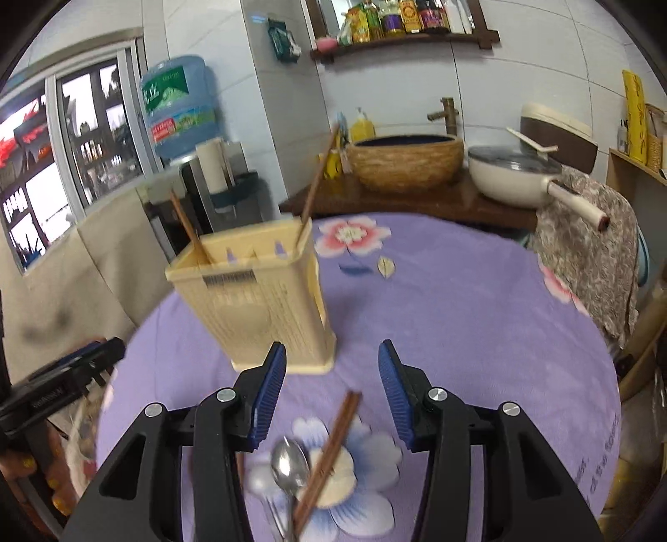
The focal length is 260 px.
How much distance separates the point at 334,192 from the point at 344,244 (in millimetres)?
389

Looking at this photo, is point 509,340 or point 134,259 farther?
point 134,259

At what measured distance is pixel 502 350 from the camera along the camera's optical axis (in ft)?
0.773

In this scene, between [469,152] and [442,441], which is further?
[469,152]

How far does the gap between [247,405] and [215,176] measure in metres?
0.784

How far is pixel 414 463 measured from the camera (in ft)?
0.573

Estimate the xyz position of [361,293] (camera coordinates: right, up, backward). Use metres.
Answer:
(0.042, -0.019, -0.379)

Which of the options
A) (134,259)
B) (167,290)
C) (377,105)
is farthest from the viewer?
(167,290)

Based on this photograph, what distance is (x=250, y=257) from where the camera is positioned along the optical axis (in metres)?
0.269

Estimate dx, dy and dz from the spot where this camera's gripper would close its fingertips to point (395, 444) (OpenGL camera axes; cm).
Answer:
(5.6, -11.3, -6.6)

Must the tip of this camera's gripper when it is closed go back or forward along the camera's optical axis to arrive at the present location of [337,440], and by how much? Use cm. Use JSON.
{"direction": "forward", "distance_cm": 7.8}

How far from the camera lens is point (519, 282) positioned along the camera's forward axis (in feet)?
0.986

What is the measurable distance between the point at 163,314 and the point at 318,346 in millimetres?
362

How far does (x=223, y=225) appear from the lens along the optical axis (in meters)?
0.837

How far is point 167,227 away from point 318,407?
3.210ft

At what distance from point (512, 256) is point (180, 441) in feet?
1.512

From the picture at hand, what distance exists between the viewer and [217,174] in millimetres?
683

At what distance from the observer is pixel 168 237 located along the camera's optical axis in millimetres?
915

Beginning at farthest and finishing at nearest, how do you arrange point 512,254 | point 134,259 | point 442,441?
point 134,259 → point 512,254 → point 442,441

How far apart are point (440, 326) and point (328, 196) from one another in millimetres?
622

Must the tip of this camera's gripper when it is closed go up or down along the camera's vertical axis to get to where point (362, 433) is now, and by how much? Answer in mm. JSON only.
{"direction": "down", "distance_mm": 109}

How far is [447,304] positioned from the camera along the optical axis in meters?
0.318

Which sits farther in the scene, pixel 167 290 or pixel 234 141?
pixel 167 290

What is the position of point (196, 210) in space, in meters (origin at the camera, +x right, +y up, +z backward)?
(-0.445, 0.232, -0.732)

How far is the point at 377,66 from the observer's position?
761 millimetres

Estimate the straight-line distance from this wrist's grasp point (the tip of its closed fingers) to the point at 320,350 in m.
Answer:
0.142

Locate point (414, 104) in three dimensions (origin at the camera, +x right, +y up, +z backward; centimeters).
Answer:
(32.6, 71.0, -81.2)
